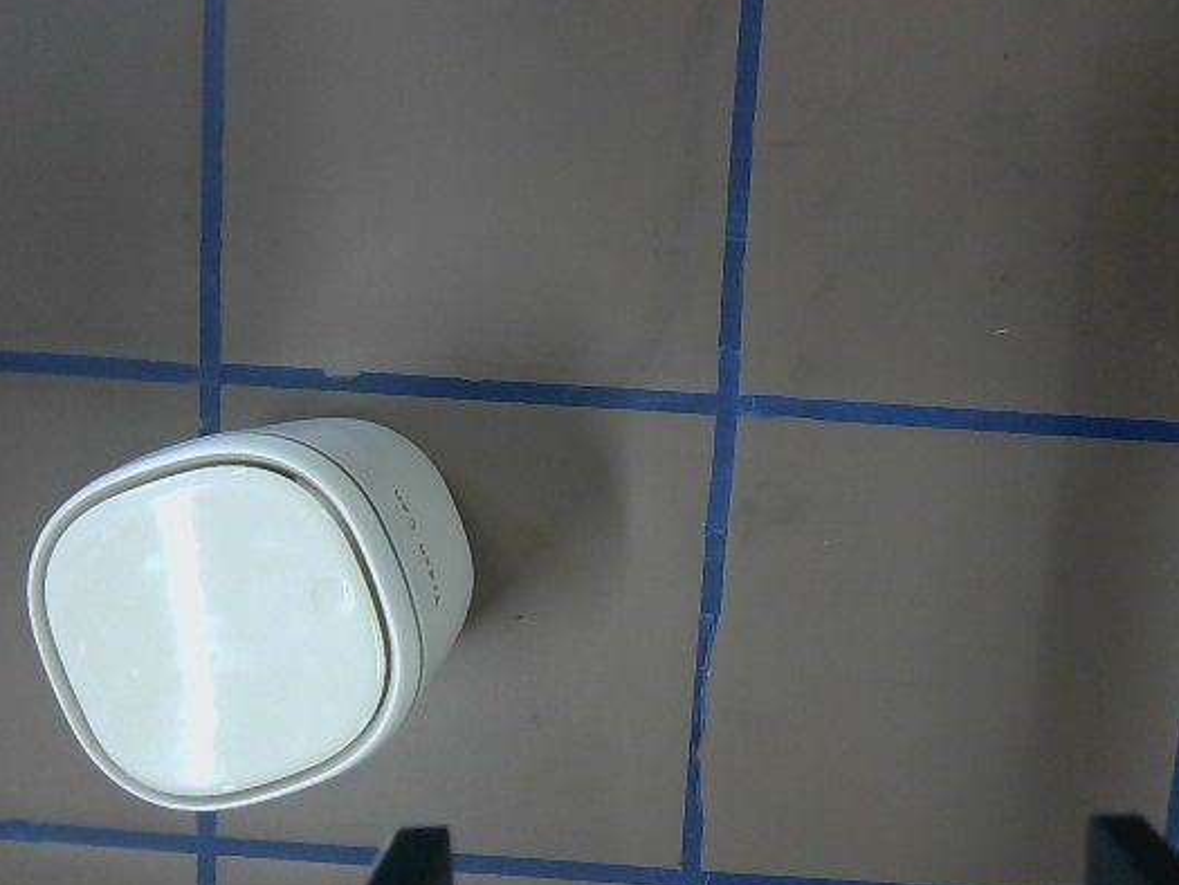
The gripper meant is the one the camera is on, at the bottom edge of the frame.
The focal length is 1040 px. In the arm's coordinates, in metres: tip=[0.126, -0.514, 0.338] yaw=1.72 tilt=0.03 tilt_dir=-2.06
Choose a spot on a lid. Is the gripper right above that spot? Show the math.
Lid: at (209, 603)
Going straight down, the gripper lands at: (731, 537)
Error right in the image ≈ -0.184 m
Error up in the image ≈ -0.002 m
Image right, in the arm's axes = (cos(yaw), sin(yaw)) = (cos(1.72), sin(1.72)) = (-0.149, 0.989)
Image up, in the arm's axes = (-sin(yaw), cos(yaw)) = (-0.989, -0.149)
Move = error right × image right + error up × image up = -0.184 × (-0.149, 0.989) + (-0.002) × (-0.989, -0.149) = (0.029, -0.182) m
New position = tip + move = (0.126, -0.514) + (0.029, -0.182) = (0.155, -0.696) m
Distance to move = √(0.029² + (-0.182)²) = 0.184 m
Lined up (within 0.02 m)? 0.184 ≥ 0.02, so no
